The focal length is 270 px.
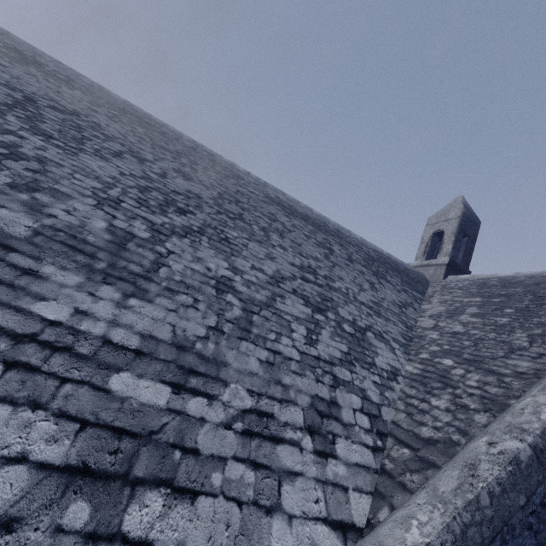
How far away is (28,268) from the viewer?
9.20 ft

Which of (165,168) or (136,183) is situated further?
(165,168)

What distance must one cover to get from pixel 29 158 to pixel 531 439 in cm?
712

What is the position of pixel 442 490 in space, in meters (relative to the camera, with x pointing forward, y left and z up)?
(2.53, -1.57, -2.01)

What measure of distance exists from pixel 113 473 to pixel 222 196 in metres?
5.67

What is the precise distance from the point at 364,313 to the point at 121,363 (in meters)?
4.78

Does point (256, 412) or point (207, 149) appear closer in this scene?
point (256, 412)

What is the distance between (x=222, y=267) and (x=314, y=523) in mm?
3331

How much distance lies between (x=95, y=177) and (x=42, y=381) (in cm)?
349

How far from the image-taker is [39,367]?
7.41ft

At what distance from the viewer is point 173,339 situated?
3076 millimetres

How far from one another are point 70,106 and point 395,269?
33.4ft

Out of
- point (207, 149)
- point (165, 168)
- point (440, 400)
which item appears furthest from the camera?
point (207, 149)

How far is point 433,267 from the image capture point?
35.8 ft

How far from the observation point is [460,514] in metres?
2.31

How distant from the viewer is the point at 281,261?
5660 millimetres

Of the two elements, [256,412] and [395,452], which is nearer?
[256,412]

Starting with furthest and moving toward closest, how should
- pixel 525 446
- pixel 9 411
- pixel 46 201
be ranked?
pixel 46 201, pixel 525 446, pixel 9 411

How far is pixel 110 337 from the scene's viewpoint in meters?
2.73

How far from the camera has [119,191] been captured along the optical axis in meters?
4.51

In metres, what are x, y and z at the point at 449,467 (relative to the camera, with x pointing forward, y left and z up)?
(2.78, -1.79, -1.98)

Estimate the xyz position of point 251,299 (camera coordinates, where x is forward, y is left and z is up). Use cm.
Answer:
(428, 34, -42)

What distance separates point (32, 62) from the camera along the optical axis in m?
6.95
